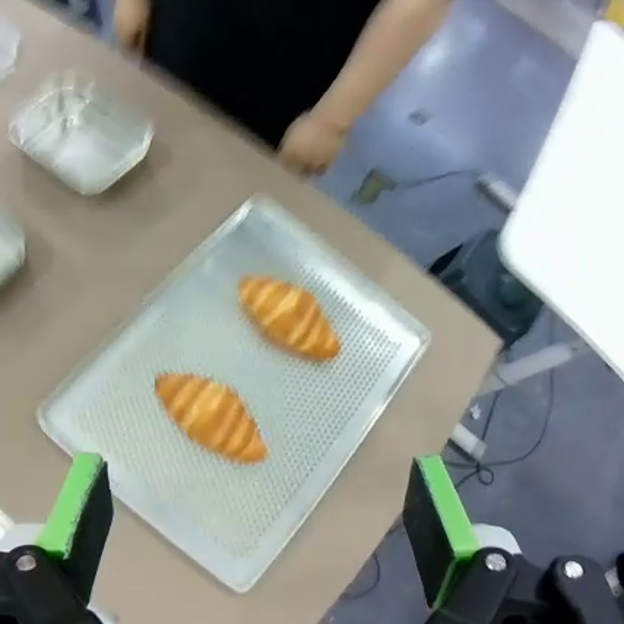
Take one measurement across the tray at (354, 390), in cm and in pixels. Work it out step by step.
Real size ~ 30.8 cm
Opposite edges: (145, 307), (341, 471)
Apparent size = sqrt((341 - 145)**2 + (471 - 307)**2) = 256 px
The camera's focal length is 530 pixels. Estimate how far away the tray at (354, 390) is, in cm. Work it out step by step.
Depth = focal length * real size / apparent size = 530 * 30.8 / 256 = 63.8 cm
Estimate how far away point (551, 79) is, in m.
2.466
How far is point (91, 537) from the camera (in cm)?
10.9
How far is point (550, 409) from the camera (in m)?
1.696
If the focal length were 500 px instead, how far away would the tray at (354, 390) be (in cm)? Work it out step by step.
Depth = focal length * real size / apparent size = 500 * 30.8 / 256 = 60.2 cm
